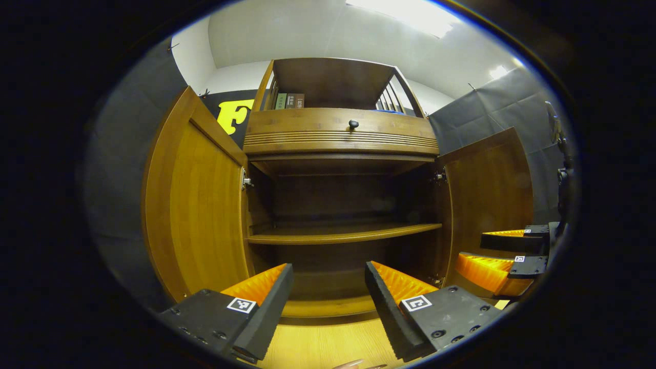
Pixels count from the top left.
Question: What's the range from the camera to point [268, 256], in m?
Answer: Around 0.524 m.

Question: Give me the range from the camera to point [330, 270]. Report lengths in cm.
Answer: Around 70.2 cm.

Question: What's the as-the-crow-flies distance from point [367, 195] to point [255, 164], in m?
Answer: Around 0.512 m.

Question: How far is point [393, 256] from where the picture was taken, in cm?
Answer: Around 69.6 cm.

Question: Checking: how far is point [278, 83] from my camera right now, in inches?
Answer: Around 25.8 in.

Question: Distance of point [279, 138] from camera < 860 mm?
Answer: Yes.

